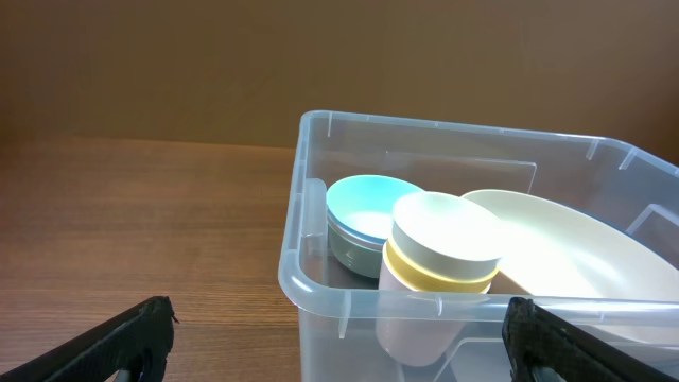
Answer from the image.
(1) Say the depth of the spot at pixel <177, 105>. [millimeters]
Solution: Approximately 564 mm.
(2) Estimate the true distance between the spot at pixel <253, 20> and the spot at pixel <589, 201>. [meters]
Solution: Approximately 0.527 m.
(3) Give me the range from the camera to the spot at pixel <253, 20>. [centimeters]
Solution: Approximately 51.1 cm.
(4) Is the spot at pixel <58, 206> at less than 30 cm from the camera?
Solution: No.
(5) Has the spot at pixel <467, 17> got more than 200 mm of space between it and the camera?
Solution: Yes.
